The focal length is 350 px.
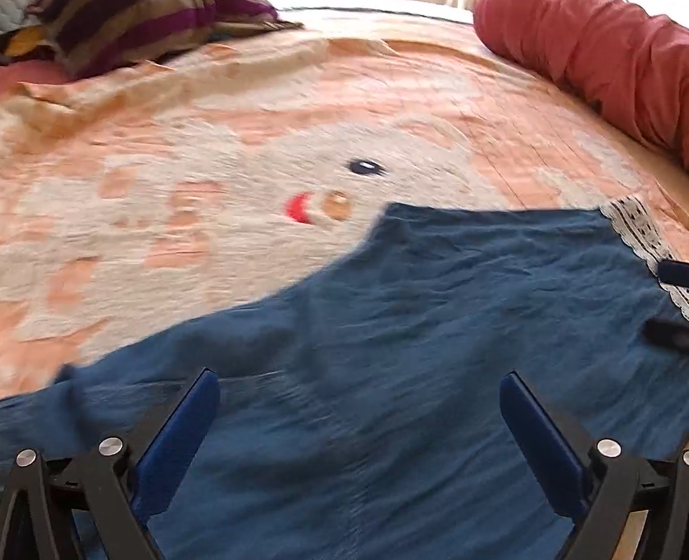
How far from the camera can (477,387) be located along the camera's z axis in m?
0.164

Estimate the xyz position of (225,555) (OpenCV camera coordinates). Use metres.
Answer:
(-0.052, 0.115, 0.107)

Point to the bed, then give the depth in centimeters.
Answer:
(306, 90), 41.9 centimeters

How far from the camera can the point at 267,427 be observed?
0.483 feet

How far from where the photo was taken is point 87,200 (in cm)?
26.9

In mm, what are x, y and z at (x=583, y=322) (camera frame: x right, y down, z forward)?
(156, 29, 189)

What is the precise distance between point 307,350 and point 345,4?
4.332 ft

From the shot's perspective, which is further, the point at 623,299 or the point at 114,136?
the point at 114,136

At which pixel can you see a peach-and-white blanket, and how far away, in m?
(147, 221), 0.253 m

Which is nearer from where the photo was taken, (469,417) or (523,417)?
(523,417)

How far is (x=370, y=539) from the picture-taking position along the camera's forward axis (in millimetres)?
117

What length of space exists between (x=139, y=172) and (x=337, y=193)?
0.205 metres

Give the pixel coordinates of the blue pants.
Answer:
(392, 346)

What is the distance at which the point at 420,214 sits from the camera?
9.33 inches

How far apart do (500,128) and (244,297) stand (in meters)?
0.387

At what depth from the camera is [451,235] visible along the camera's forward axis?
229 millimetres

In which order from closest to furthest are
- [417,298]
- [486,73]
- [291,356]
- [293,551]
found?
[293,551] → [291,356] → [417,298] → [486,73]

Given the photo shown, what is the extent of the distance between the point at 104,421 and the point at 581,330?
0.266 m

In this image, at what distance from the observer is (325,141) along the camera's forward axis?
334 mm

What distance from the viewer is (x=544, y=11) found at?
1.596 ft
